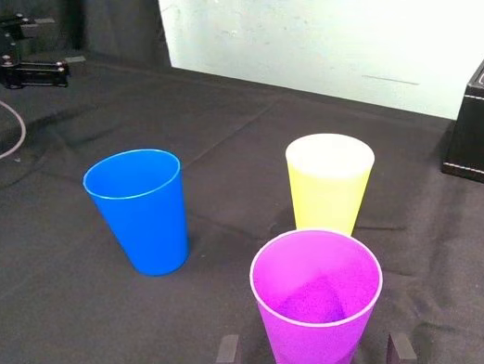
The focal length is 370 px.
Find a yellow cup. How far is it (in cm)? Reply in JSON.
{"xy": [329, 166], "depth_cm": 29.8}
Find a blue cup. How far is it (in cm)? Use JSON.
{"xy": [133, 186], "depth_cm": 28.3}
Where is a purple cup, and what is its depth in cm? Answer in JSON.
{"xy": [315, 278], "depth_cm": 22.0}
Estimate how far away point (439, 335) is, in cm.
24.3
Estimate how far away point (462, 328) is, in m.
0.248
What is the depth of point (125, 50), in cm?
89.8
